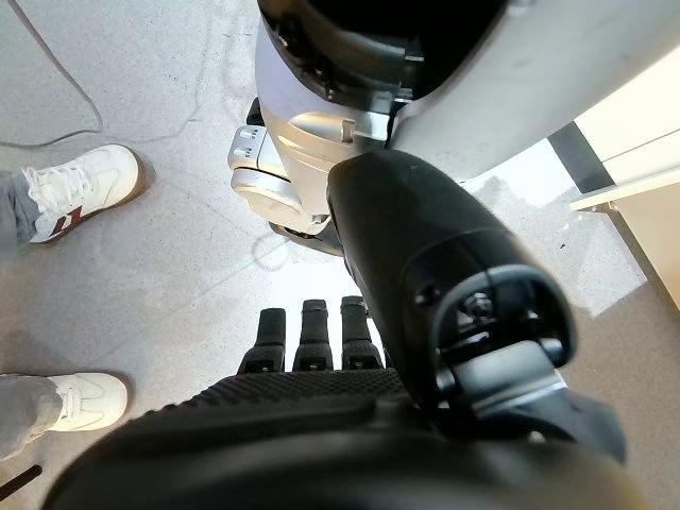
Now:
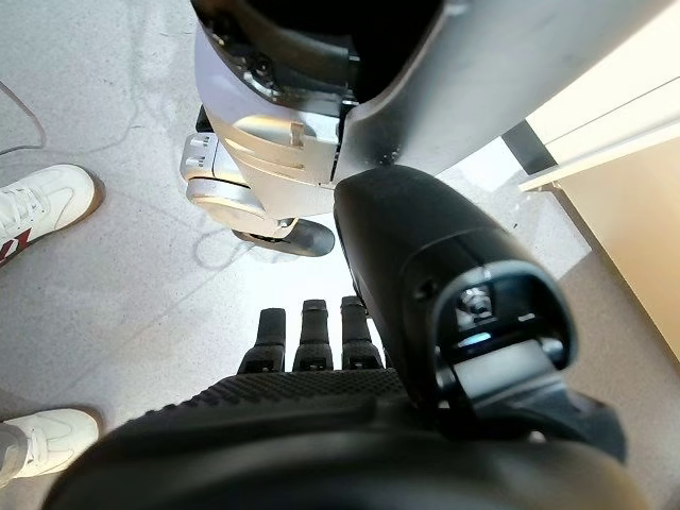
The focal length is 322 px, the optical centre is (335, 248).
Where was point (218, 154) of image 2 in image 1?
[264, 146]
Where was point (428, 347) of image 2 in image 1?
on the gripper
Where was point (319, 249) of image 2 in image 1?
hidden
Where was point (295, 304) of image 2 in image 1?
hidden
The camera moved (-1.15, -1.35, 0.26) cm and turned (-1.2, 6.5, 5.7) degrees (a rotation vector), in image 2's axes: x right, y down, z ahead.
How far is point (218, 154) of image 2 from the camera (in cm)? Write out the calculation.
In image 1: (264, 146)
Lens distortion: small
Corrected for the turn = (264, 146) rotated by (1.2, -6.5, -5.7) degrees = (213, 145)
Shift in y = 145 - 154 = -9 px, too small to triangulate
Estimated depth ≈ 34.6 cm
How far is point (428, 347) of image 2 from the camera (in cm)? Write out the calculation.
In image 1: it moves with the camera, so can't triangulate
Estimated depth ≈ 5.2 cm
